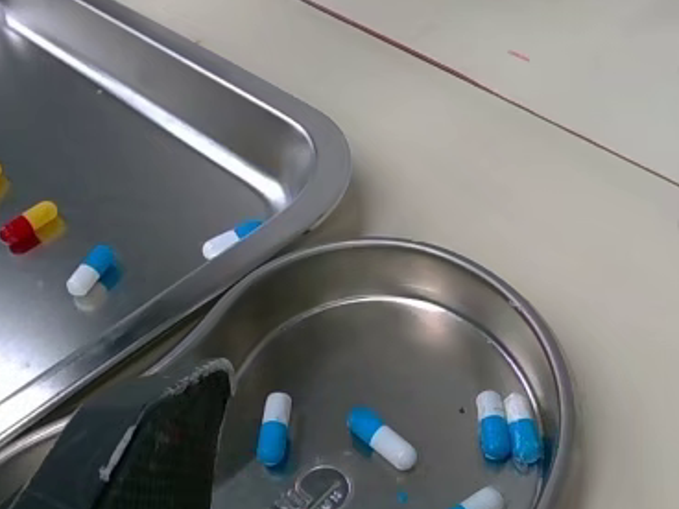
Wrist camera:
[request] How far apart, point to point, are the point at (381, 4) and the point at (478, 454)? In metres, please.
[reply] 0.26 m
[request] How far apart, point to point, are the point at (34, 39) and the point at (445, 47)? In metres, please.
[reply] 0.20 m
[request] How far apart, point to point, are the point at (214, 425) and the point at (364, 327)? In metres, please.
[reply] 0.13 m
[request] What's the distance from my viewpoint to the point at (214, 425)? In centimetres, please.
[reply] 9 cm
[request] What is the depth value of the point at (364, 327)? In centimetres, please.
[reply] 22 cm
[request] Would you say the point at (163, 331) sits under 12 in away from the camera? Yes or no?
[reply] yes
